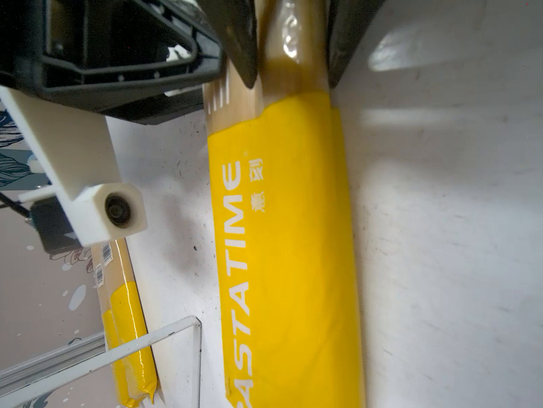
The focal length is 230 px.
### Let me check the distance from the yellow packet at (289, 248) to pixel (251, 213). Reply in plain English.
About 25 mm apart.

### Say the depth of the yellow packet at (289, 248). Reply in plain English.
It's roughly 88 mm from the lens.

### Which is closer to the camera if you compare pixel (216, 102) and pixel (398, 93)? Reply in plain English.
It's pixel (398, 93).

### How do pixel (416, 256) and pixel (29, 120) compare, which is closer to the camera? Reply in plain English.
Pixel (416, 256) is the nearer one.

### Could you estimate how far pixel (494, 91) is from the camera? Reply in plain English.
Roughly 59 mm.

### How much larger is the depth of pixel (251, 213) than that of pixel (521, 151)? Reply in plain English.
I'd say 48 mm.

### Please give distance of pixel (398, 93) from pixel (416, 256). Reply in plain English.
The distance is about 54 mm.

